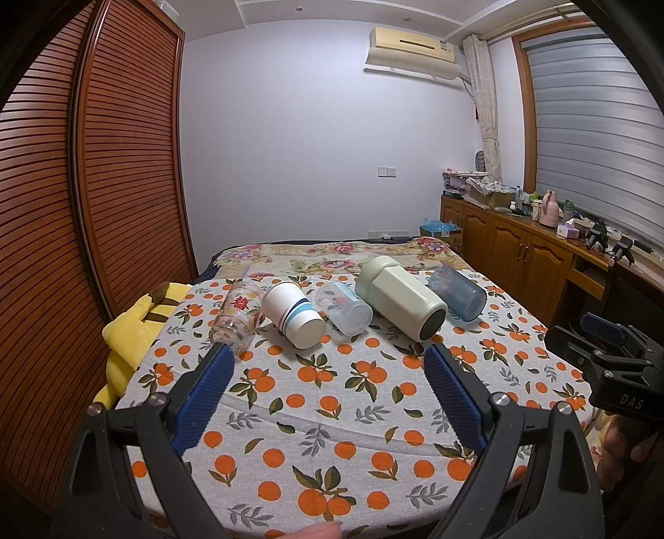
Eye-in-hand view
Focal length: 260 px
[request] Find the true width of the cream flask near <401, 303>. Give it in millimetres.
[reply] Approx. 75mm.
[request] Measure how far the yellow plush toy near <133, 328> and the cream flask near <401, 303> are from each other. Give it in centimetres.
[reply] Approx. 57.5cm.
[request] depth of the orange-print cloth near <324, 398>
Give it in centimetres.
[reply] Approx. 26.3cm.
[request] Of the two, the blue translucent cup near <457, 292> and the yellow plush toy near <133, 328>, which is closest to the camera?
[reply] The blue translucent cup.
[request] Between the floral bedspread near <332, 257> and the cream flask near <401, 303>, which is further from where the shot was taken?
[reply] The floral bedspread.
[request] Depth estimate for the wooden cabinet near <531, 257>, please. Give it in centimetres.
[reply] Approx. 122.9cm.
